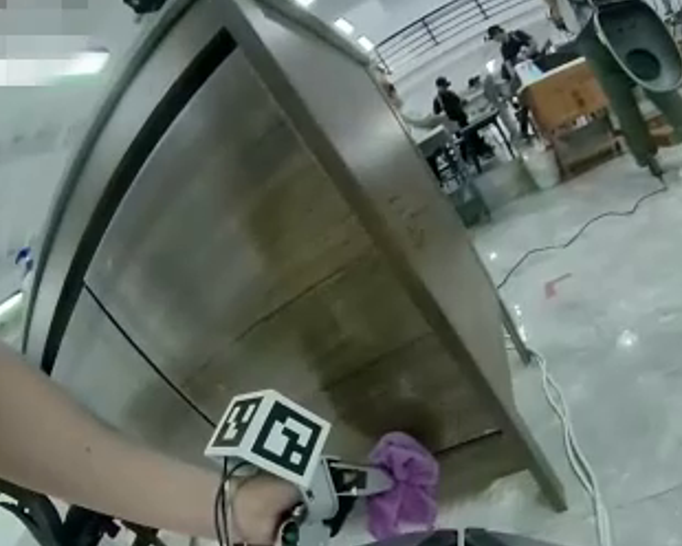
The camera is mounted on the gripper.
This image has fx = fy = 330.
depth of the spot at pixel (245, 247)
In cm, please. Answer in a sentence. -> The spot at pixel (245, 247) lies at roughly 34.3 centimetres from the camera.
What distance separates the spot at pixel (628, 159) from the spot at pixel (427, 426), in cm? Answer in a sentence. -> The spot at pixel (628, 159) and the spot at pixel (427, 426) are 250.9 centimetres apart.
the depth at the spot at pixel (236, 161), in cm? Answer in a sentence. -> Relative to the camera, the spot at pixel (236, 161) sits at a depth of 31.5 centimetres.
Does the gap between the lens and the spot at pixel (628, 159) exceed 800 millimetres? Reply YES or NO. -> YES.
